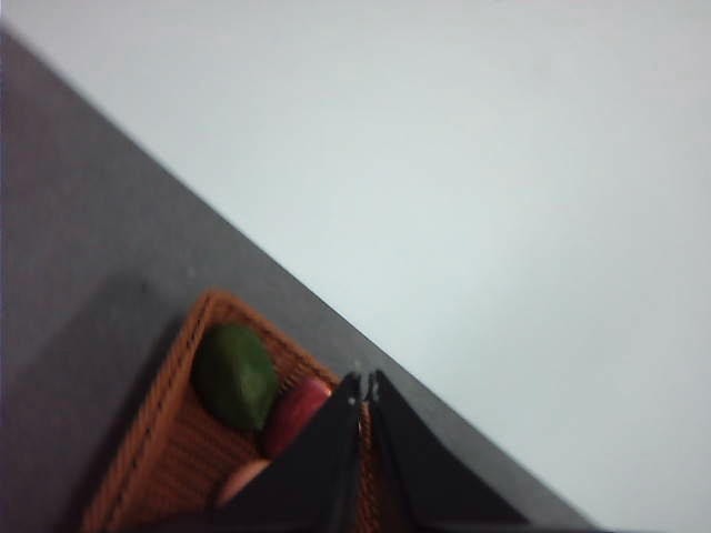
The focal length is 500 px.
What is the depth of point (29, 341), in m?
0.330
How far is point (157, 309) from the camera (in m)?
0.457
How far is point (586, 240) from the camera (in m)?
0.800
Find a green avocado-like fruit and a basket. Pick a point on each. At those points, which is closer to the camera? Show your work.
Green avocado-like fruit: pixel (236, 383), depth ≈ 37.8 cm
Basket: pixel (176, 454), depth ≈ 34.0 cm
Compare the depths: 34.0 < 37.8
Closer: basket
